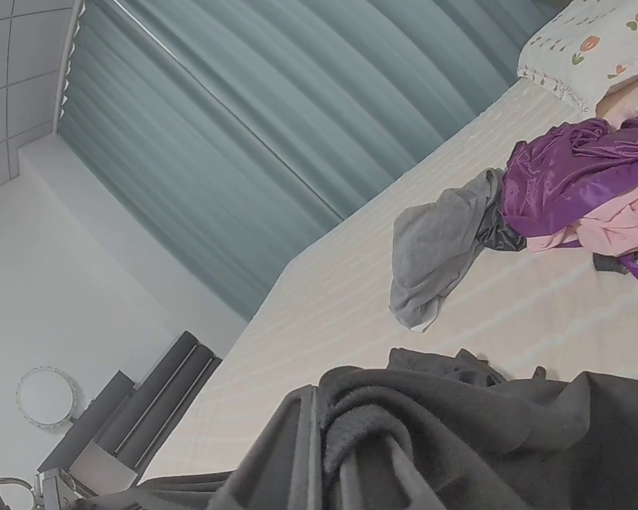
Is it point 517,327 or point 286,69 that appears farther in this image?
point 286,69

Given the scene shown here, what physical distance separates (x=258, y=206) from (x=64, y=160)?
7.056ft

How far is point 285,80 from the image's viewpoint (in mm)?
1524

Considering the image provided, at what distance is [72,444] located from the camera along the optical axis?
1684mm

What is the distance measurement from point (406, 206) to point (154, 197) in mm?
2248

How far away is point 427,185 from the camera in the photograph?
96.6 centimetres

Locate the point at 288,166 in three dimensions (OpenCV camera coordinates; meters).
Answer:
(-0.182, -0.533, 1.838)

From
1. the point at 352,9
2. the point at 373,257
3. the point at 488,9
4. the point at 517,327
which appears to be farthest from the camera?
the point at 352,9

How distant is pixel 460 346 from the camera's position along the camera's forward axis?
0.41 metres

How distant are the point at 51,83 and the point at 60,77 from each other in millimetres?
97

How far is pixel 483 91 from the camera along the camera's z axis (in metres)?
1.24

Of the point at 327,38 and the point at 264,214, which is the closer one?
the point at 327,38

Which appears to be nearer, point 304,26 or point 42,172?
point 304,26

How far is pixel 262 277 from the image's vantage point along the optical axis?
2.53 m

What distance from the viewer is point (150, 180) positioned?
235.1cm

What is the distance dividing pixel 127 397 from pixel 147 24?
2.69 metres

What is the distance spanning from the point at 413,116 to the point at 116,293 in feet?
9.40

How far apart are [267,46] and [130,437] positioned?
2.79 meters

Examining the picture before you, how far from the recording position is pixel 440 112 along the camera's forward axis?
137.1 centimetres

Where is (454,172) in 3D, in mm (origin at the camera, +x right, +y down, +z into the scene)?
(404, -240, 866)

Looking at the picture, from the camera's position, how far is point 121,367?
241.4 cm

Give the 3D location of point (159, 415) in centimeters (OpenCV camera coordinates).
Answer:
(-124.5, 128.4, 218.5)

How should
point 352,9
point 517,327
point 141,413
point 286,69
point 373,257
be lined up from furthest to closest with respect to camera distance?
point 141,413, point 286,69, point 352,9, point 373,257, point 517,327
